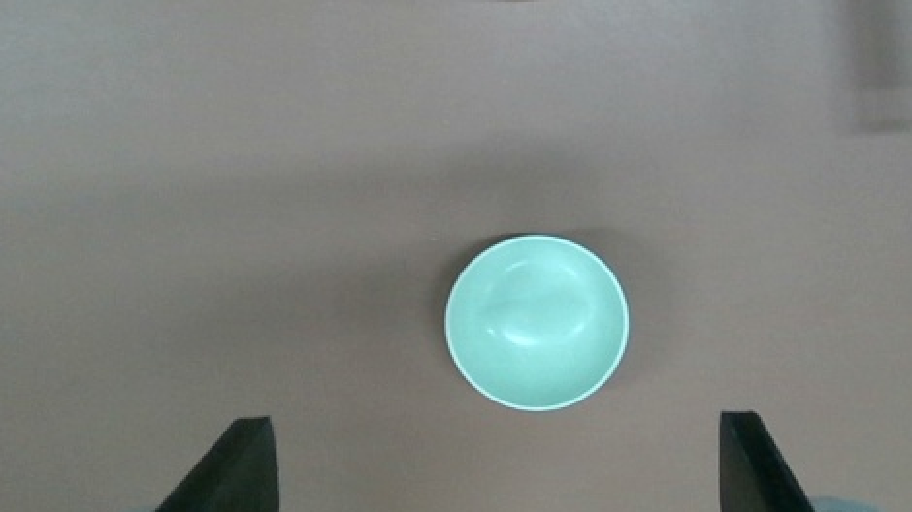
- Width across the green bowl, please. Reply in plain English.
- About 5.4 inches.
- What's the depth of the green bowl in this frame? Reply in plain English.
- Around 23.5 inches.
